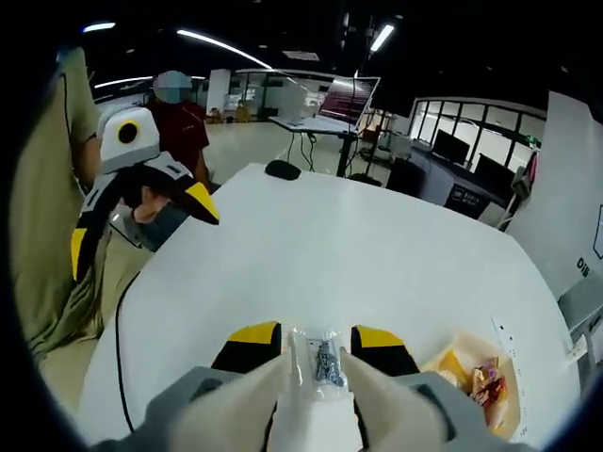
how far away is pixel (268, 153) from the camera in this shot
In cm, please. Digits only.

311.6

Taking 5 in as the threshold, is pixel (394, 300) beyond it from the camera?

Yep

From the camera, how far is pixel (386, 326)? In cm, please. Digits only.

20.9

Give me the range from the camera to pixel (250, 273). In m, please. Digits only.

0.242

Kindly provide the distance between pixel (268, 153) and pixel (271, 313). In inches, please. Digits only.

131.4

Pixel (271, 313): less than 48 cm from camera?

Yep

